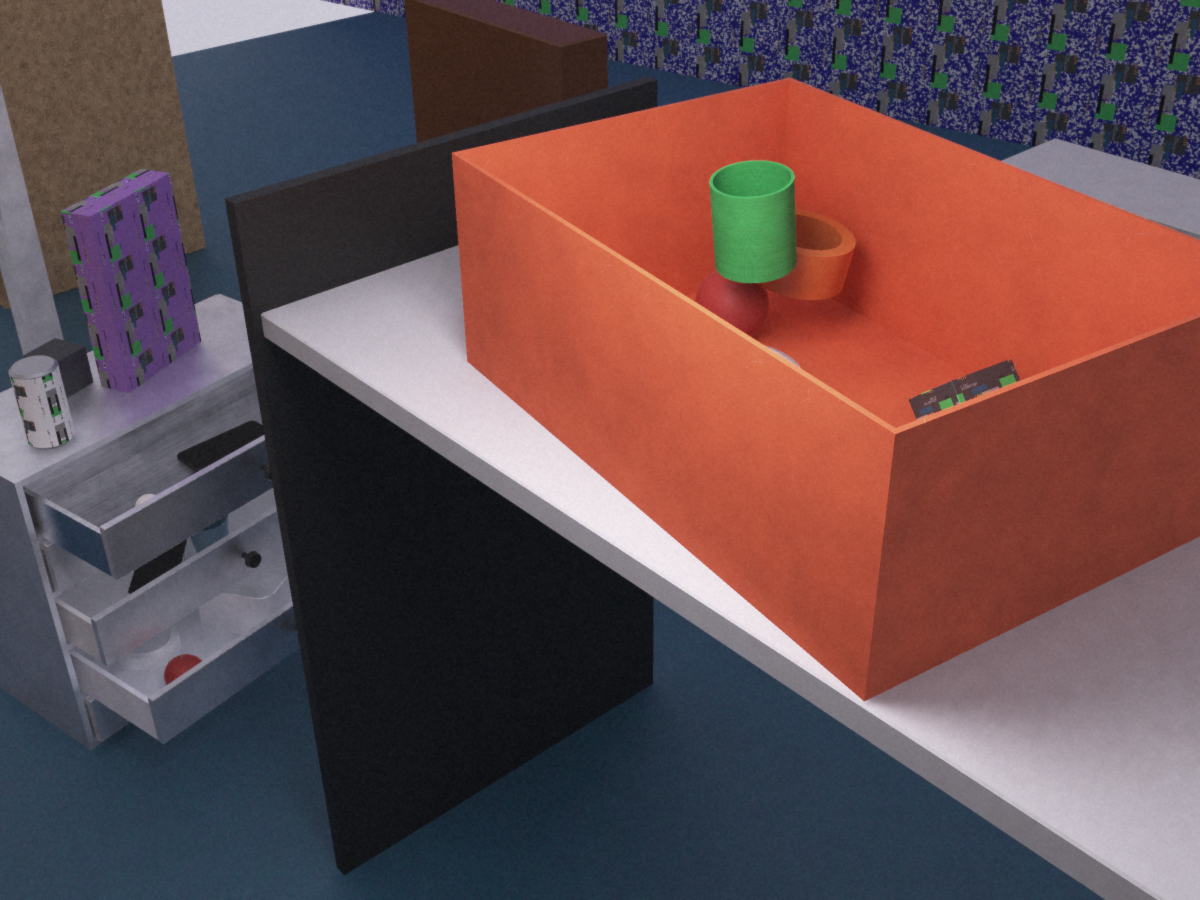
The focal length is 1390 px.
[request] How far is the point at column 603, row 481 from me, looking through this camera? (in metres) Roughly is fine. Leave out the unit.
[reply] 1.2
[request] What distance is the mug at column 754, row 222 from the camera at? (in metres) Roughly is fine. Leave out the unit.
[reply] 1.3
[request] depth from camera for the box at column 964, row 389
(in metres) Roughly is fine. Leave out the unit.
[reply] 1.2
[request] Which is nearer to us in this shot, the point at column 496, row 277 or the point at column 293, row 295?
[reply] point at column 496, row 277
